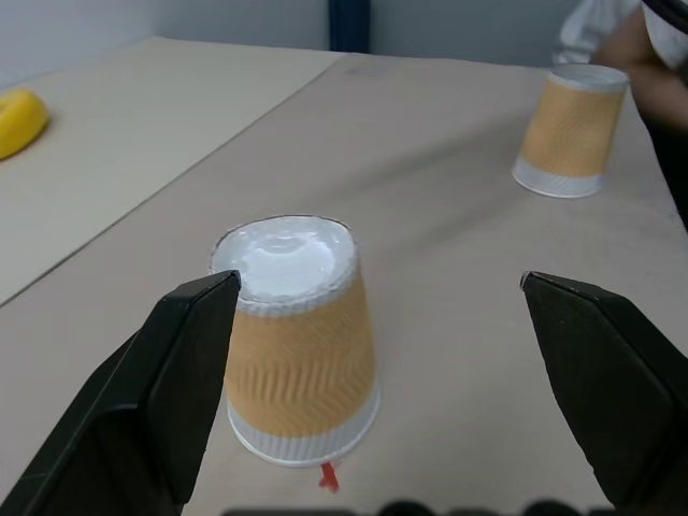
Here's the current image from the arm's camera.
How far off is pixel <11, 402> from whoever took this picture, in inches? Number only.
7.7
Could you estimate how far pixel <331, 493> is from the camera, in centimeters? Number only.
16.1
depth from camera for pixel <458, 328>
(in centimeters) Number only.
22.4
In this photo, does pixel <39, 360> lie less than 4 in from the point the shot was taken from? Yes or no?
No
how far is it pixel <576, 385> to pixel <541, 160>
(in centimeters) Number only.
28.5
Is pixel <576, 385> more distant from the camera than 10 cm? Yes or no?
No
